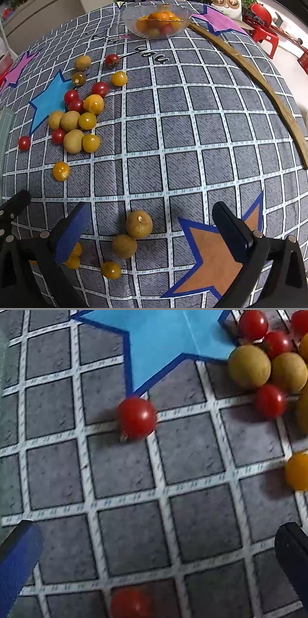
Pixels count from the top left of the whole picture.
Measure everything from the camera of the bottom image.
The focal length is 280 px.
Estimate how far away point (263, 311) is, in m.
0.186
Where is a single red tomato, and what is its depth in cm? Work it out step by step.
Location: (137, 417)
Edge pixels: (131, 396), (142, 439)
Size in pixels = sqrt((142 - 131)^2 + (439 - 396)^2) = 44 px
Physical size: about 2.3 cm
Depth = focal length * physical size / size in pixels = 280 * 2.3 / 44 = 14.6 cm
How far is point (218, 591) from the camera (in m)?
0.132
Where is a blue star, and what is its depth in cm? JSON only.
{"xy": [167, 324], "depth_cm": 18.0}
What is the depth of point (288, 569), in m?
0.093
